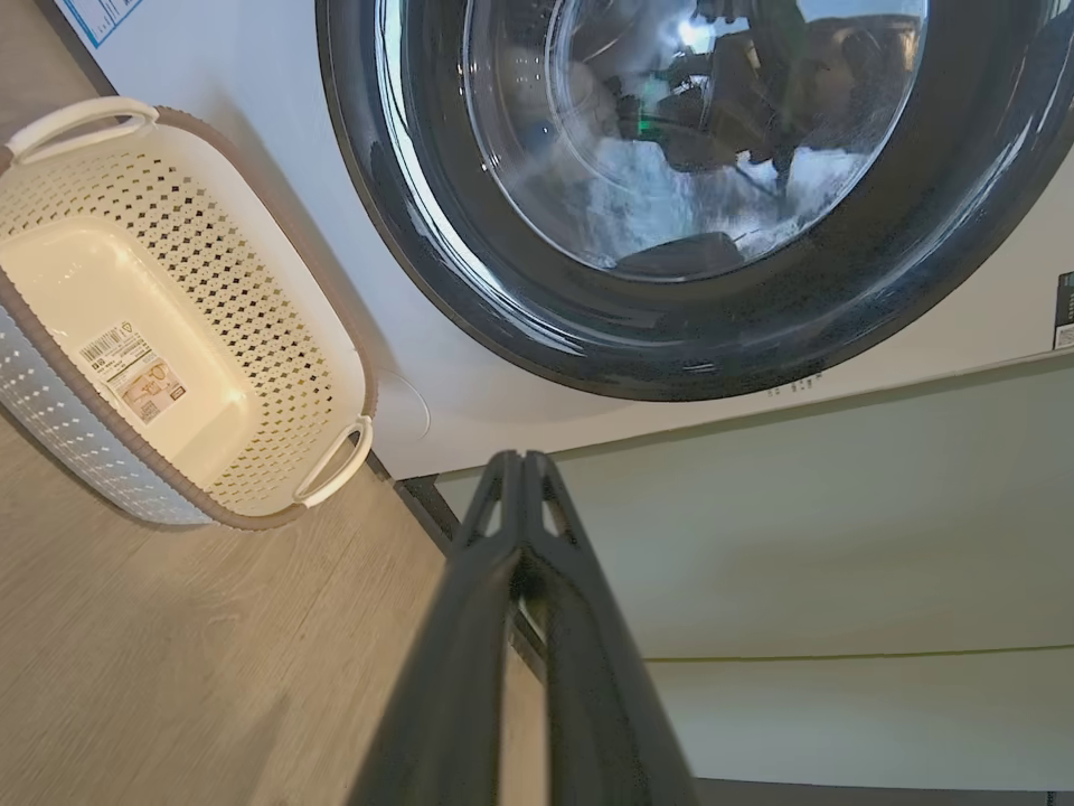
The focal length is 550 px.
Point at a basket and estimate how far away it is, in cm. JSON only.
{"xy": [140, 320], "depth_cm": 48.1}
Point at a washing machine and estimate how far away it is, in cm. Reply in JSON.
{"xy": [677, 214], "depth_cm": 42.6}
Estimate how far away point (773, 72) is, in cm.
36.3
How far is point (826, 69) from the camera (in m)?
0.352
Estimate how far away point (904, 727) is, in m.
0.734
